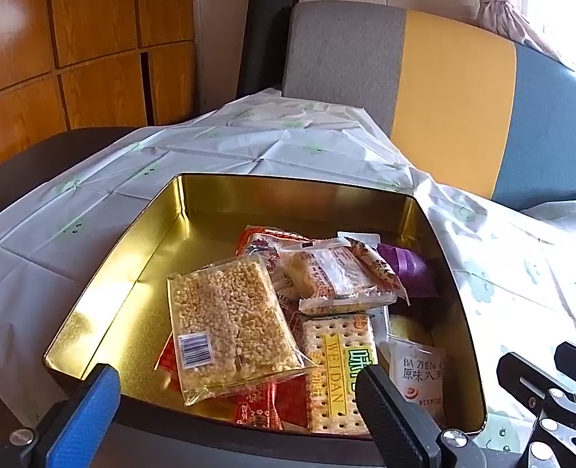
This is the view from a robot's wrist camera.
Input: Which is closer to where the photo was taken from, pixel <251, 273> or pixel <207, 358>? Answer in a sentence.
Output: Pixel <207, 358> sits closer.
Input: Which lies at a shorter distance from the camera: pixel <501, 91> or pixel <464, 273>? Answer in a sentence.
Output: Pixel <464, 273> is nearer the lens.
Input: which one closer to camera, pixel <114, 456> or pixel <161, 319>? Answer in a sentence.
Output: Pixel <114, 456> is in front.
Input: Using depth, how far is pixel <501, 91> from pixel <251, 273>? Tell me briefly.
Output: Best guess: 1034 mm.
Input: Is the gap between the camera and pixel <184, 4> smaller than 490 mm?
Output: No.
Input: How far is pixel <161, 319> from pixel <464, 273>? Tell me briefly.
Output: 313 mm or so.
